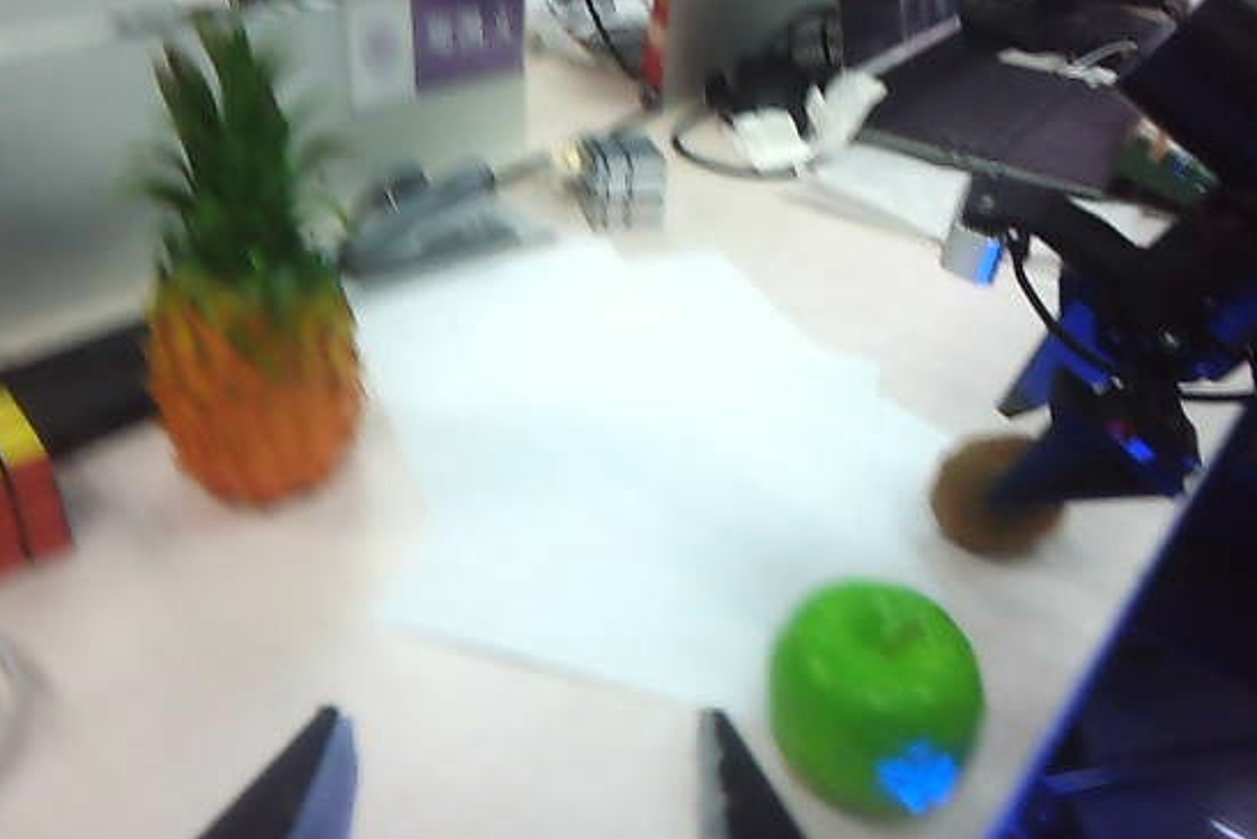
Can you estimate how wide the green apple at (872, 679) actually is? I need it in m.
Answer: Roughly 0.075 metres
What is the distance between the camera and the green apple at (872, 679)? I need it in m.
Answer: Roughly 0.367 metres
